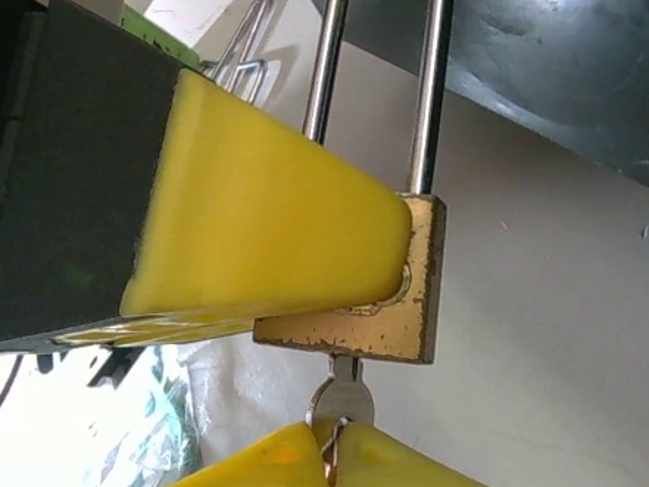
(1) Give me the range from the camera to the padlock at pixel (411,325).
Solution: approx. 8.5 cm
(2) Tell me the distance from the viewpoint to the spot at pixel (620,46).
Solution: approx. 9.6 cm
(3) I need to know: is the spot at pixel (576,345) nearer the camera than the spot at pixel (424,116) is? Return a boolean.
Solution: false
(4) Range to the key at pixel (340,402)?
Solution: approx. 9.0 cm
